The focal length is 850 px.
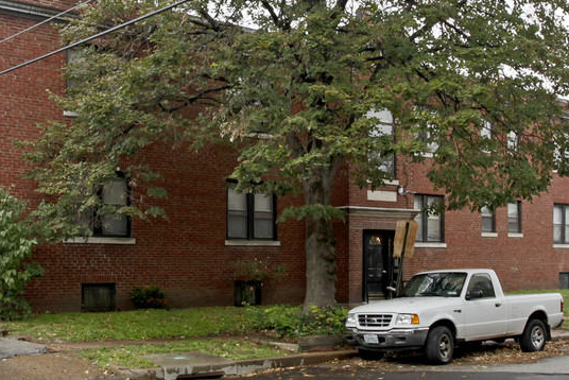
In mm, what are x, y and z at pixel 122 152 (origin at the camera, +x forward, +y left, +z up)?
(17994, 3440, 803)

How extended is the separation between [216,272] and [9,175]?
21.2 feet

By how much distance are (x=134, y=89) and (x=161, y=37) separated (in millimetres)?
1200

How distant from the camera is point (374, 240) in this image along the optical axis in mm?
28514

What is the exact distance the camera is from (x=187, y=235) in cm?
2296

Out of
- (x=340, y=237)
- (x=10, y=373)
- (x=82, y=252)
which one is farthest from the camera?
(x=340, y=237)

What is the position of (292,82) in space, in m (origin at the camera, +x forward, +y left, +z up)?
(16.03, -0.15, 2.04)

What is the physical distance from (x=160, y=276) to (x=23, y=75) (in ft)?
20.4

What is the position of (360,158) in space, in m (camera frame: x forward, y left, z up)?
(15.68, -1.40, 0.58)

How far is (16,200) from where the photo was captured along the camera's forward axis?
18630 mm

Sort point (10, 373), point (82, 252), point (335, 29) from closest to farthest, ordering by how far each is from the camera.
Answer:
point (10, 373), point (335, 29), point (82, 252)

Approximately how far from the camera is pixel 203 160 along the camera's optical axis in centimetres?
2331

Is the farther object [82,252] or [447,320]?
[82,252]

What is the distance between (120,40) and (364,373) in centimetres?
941

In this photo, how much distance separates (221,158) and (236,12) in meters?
6.48

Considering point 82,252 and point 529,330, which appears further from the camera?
point 82,252

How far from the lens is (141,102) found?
17.9 metres

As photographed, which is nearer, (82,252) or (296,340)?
(296,340)

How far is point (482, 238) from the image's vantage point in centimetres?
3198

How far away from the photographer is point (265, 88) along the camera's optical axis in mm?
16311

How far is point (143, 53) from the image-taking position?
20882 mm

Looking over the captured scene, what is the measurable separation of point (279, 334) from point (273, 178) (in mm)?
3453

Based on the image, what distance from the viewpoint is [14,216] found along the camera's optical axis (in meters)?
18.1
